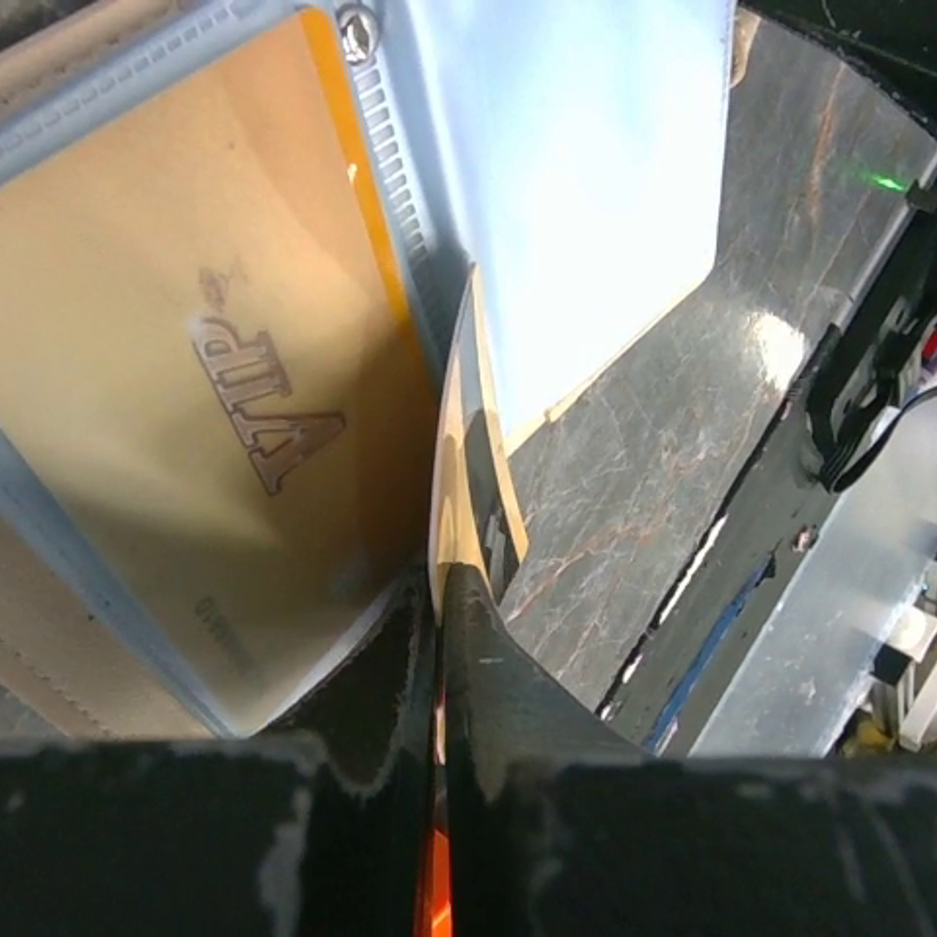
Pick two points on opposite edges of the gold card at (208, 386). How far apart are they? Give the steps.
Actual span ≈ 5.3 cm
Endpoints: (61, 500), (389, 248)
Span in the image = √((389 − 61)² + (500 − 248)²) = 414 px
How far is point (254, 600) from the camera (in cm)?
12.0
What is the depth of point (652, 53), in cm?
14.2
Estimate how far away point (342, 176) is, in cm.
10.7
